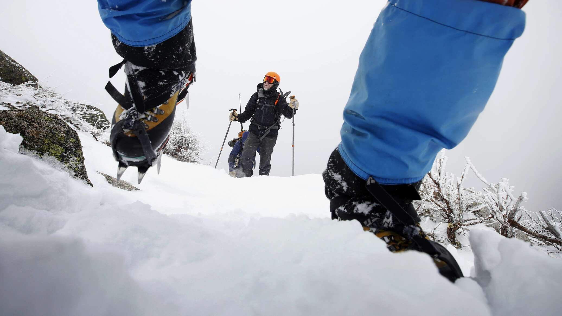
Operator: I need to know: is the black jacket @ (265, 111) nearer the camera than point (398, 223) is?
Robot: Nope.
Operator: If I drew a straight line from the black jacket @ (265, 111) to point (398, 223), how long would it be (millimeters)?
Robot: 3685
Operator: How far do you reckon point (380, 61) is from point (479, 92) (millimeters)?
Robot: 322
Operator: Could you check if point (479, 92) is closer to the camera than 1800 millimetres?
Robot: Yep.
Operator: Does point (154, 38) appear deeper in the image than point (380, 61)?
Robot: Yep.
